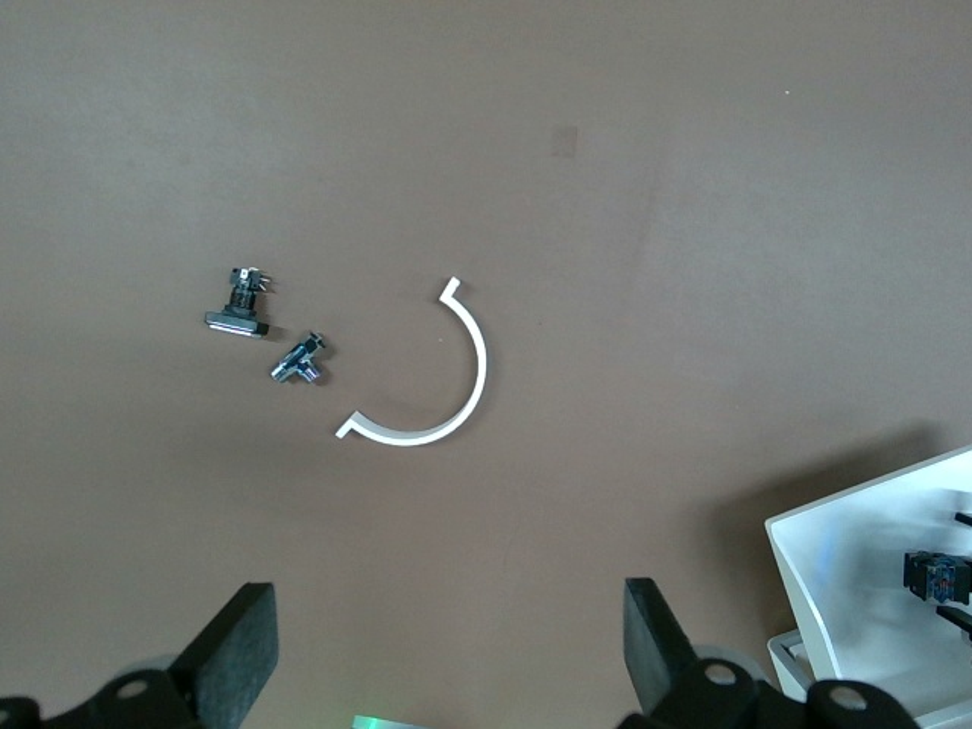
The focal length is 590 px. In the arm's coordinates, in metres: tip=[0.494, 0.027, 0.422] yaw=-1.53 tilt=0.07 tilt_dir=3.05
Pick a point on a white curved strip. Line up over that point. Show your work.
White curved strip: pixel (359, 421)
Where the gripper would land: (484, 366)
Gap right in the picture: about -0.125 m
Gap up in the picture: about -0.053 m
Picture right, in the arm's axes = (cos(yaw), sin(yaw)) = (cos(-1.53), sin(-1.53)) = (0.041, -0.999)
Picture up, in the arm's axes = (-sin(yaw), cos(yaw)) = (0.999, 0.041)
Move = gap right * picture right + gap up * picture up = -0.125 * (0.041, -0.999) + (-0.053) * (0.999, 0.041) = (-0.058, 0.123) m
Target = tip + move = (0.494, 0.027) + (-0.058, 0.123) = (0.436, 0.150) m
Distance to move = sqrt((-0.058)^2 + 0.123^2) = 0.136 m
Already lined up (within 0.02 m)? 0.136 >= 0.02, so no
